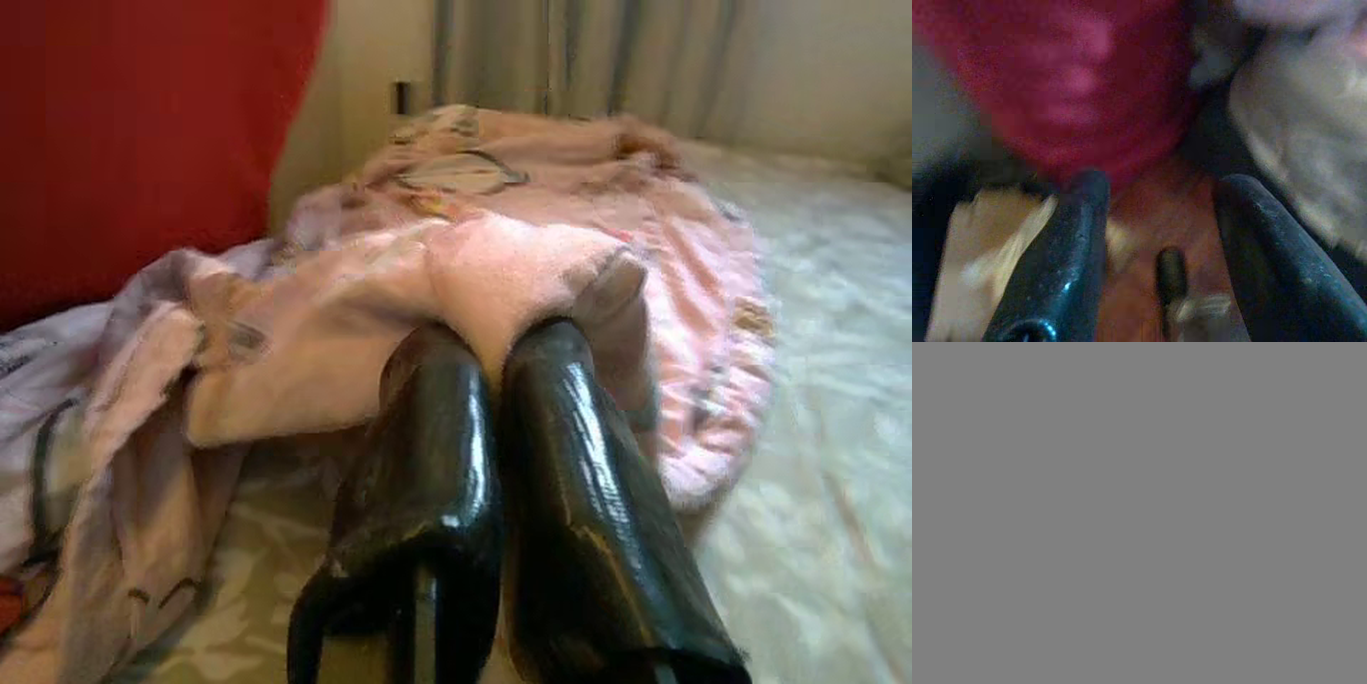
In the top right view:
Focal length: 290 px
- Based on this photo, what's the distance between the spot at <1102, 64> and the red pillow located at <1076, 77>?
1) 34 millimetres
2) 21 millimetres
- 1
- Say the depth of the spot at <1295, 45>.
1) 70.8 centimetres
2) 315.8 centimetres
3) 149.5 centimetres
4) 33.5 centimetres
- 4
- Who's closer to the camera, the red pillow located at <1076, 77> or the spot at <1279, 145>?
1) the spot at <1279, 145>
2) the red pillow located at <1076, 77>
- 2
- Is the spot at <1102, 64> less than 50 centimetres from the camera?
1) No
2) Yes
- 2
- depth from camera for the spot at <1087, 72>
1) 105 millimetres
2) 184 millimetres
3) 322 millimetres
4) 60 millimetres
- 3
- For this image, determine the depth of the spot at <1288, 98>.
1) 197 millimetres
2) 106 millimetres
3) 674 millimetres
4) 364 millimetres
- 4
